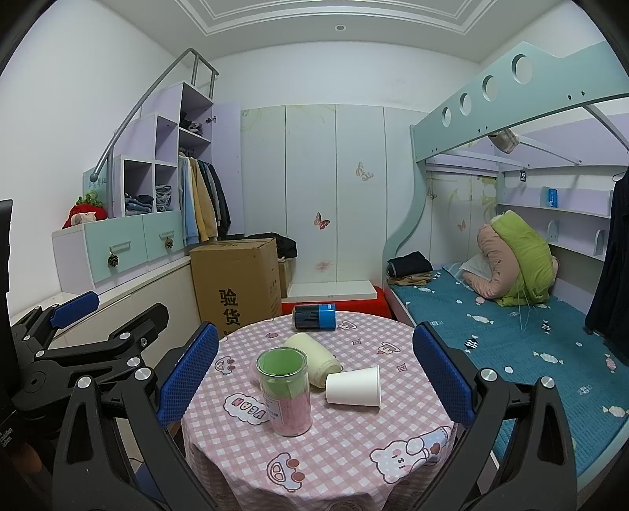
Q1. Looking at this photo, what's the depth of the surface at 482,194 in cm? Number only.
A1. 173

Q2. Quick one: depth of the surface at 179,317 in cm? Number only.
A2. 111

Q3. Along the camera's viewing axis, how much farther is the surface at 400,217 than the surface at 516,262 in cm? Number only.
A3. 74

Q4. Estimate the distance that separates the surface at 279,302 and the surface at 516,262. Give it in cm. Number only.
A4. 154

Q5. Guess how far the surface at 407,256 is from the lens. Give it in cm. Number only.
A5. 175

